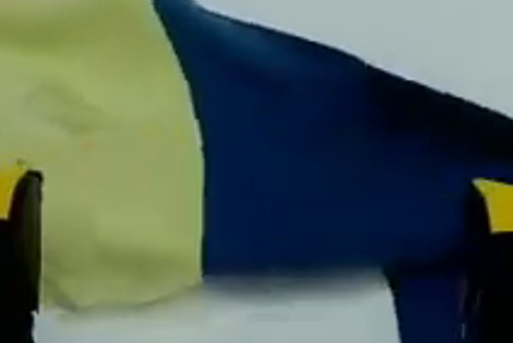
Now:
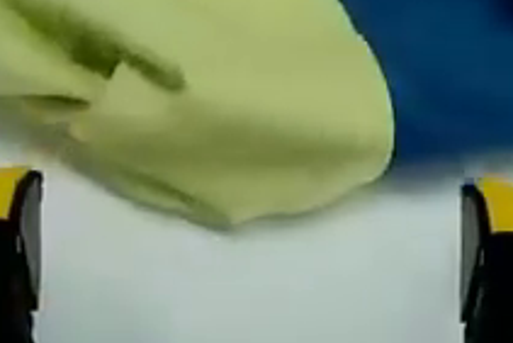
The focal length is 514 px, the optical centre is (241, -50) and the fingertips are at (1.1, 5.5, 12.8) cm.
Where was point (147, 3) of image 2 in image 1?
[25, 105]
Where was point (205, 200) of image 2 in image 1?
[58, 283]
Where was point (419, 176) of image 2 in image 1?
[239, 285]
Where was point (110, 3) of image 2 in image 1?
out of view
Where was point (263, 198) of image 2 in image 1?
[105, 289]
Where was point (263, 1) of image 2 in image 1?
[124, 109]
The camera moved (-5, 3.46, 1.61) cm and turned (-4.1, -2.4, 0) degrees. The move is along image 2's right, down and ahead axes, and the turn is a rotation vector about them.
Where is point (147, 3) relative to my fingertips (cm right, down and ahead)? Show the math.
In image 1: (25, 105)
Lens distortion: too large to triangulate
Depth by eye ≈ 17.4 cm
Right of the camera = (x − centre x) × depth / focal length = (147 − 241) × 17.4 / 514 = -3.2 cm
Down from the camera = (y − centre y) × depth / focal length = (3 − (-50)) × 17.4 / 514 = 1.8 cm
From the fingertips = (right, down, depth) − fingertips = (-3.2, 1.8, 17.4) − (1.1, 5.5, 12.8) = (-4.3, -3.7, 4.6) cm
If I closed now, would that point be between the fingertips? no
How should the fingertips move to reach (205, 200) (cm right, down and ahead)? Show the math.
In image 1: (58, 283)
Lens distortion: too large to triangulate
Depth by eye ≈ 14.5 cm
Right of the camera ≈ -1.1 cm
Down from the camera ≈ 7.7 cm
From the fingertips = (right, down, depth) − fingertips = (-1.1, 7.7, 14.5) − (1.1, 5.5, 12.8) = (-2.2, 2.2, 1.7) cm
If I closed now, would that point be between the fingertips? no
